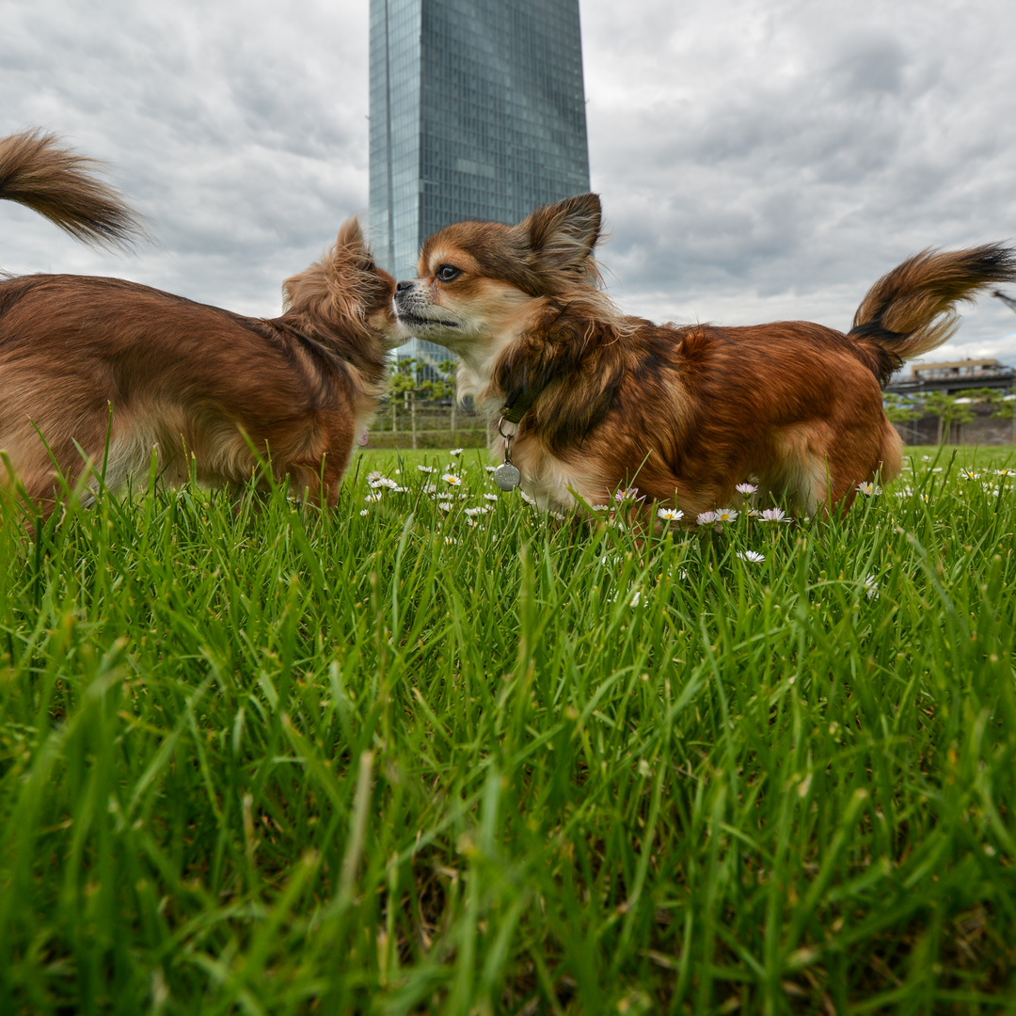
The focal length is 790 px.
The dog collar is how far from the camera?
55.6 cm
